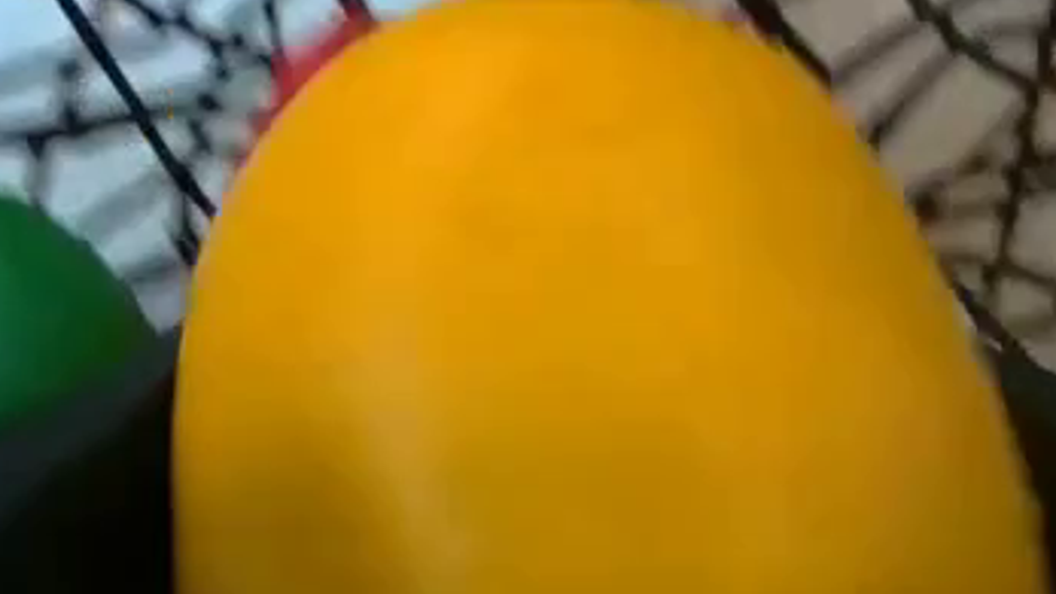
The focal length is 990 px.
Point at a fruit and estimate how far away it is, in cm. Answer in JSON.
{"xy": [597, 467], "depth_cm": 6.8}
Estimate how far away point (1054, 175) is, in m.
0.299
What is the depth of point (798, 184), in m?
0.080
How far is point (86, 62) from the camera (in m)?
0.270
